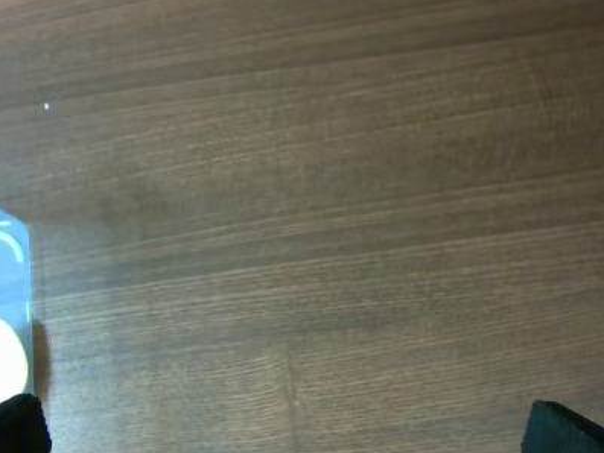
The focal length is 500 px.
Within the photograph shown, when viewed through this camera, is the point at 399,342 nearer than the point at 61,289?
Yes

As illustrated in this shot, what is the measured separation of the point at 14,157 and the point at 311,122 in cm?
18.8

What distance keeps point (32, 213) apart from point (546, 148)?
30.2 cm

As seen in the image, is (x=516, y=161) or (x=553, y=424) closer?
(x=553, y=424)

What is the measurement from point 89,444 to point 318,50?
0.26 meters

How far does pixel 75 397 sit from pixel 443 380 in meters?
0.20

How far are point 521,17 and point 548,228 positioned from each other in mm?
131

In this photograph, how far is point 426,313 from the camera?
0.26 metres

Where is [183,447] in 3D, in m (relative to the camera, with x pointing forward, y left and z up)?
(0.250, 0.062, -0.115)

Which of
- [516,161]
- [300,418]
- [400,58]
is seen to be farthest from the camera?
[400,58]

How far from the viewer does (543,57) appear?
294mm

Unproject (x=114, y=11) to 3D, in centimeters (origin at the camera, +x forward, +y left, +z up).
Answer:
(32.9, 12.6, 14.4)

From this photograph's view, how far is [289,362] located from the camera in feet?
0.84

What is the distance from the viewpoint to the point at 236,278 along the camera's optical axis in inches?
10.72

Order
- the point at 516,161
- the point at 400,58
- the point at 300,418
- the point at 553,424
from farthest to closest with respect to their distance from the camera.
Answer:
1. the point at 400,58
2. the point at 516,161
3. the point at 300,418
4. the point at 553,424

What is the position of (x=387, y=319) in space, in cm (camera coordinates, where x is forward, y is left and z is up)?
(26.0, -4.5, -4.9)

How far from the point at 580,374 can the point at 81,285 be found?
0.27 metres

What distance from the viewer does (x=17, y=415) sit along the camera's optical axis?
0.08m

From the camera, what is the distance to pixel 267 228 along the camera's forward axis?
0.28 m

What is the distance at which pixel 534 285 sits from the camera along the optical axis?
258 mm

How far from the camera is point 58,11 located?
13.14 inches

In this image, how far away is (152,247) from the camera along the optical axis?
281 mm
